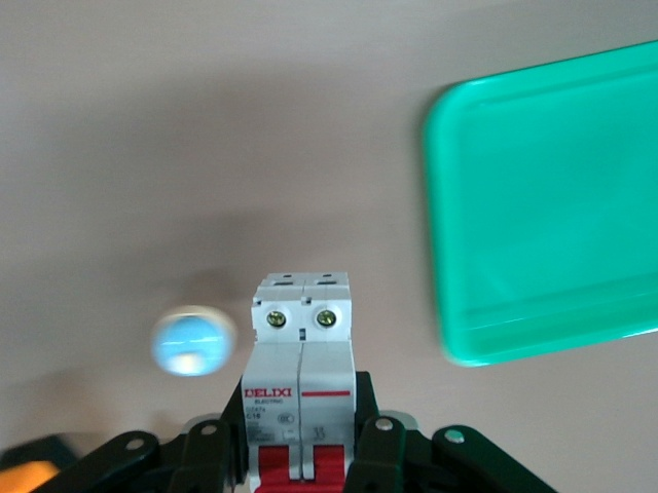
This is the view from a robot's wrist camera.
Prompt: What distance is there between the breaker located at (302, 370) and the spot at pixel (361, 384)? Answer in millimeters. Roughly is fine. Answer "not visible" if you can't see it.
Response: 26 millimetres

